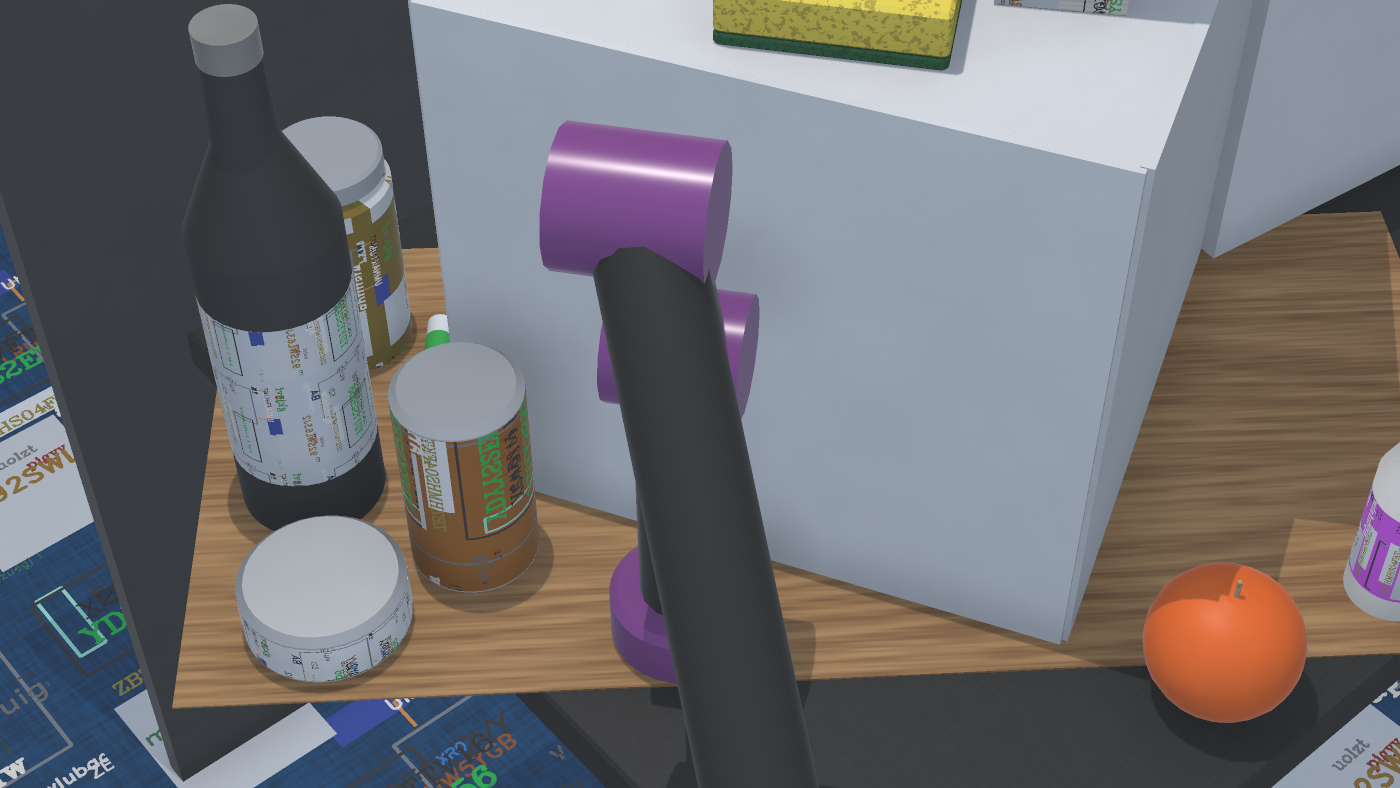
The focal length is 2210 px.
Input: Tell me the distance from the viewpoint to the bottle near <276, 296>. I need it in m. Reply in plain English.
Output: It's 1.031 metres away.
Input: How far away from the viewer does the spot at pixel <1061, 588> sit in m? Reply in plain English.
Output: The depth is 1.073 metres.
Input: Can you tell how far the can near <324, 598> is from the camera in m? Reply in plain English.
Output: Estimated at 1.081 metres.
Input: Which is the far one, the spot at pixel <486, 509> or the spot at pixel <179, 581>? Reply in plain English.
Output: I think the spot at pixel <179, 581>.
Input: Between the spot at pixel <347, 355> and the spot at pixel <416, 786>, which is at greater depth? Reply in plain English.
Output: Probably the spot at pixel <416, 786>.
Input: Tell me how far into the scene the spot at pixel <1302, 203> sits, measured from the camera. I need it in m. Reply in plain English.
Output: Maybe 1.313 metres.
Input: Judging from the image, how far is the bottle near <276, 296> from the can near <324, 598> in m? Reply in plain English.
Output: That's roughly 0.155 metres.
